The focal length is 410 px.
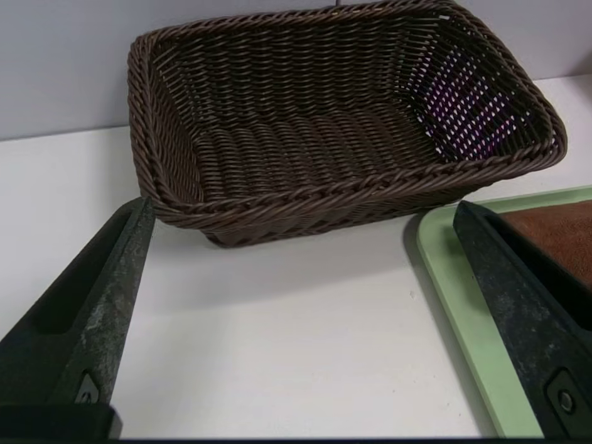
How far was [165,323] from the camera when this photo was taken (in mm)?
296

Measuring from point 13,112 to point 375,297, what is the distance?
37.3 centimetres

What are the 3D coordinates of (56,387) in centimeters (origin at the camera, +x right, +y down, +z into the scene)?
(-3.8, 2.7, 6.2)

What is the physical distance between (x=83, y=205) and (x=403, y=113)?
322 millimetres

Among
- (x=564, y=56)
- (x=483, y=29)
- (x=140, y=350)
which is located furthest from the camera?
(x=564, y=56)

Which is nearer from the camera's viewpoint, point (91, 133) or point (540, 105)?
point (540, 105)

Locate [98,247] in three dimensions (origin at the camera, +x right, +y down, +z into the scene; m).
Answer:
(-0.046, 0.006, 0.091)

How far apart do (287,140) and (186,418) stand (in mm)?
255

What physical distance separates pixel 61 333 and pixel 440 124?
385 millimetres

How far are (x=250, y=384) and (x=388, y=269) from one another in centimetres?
14.1

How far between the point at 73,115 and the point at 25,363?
0.39 meters

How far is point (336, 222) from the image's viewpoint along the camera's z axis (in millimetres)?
332

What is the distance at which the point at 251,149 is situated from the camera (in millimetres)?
384

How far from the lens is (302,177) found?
0.37 meters

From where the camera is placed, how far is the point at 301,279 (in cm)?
32.3

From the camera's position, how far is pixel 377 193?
0.828ft

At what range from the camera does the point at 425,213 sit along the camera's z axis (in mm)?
367

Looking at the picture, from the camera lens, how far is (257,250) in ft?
1.10

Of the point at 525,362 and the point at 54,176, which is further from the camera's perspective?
the point at 54,176

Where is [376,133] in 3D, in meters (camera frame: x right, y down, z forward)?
(0.079, -0.087, 0.404)

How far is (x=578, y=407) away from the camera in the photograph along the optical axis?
77 millimetres

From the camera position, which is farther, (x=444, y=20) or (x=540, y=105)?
(x=444, y=20)

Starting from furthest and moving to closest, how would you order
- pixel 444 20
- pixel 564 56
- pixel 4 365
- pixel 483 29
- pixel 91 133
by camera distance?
pixel 564 56
pixel 91 133
pixel 444 20
pixel 483 29
pixel 4 365
